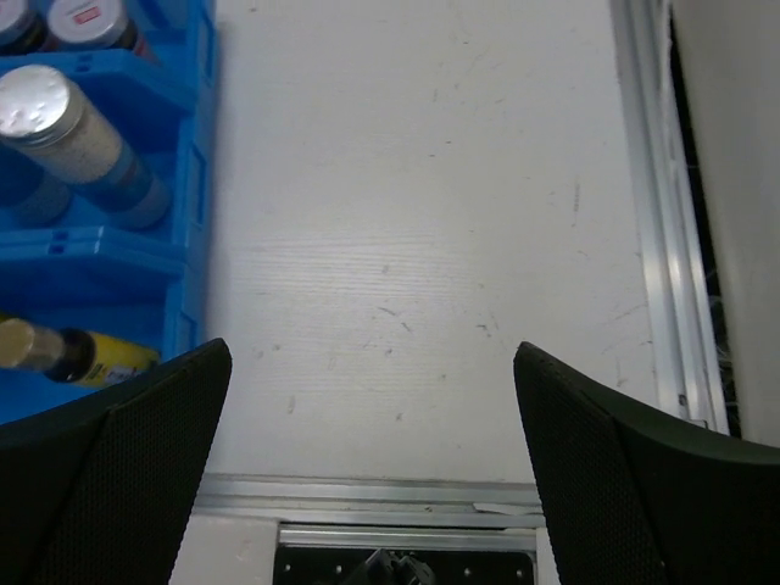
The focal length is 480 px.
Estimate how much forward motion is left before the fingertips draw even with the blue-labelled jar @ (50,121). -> 0.199 m
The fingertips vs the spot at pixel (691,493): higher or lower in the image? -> higher
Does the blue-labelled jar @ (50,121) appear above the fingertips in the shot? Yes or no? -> yes
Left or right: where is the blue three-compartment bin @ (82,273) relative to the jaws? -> left
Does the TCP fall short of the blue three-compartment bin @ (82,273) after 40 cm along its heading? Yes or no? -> no
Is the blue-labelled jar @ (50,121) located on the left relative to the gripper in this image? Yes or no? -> yes
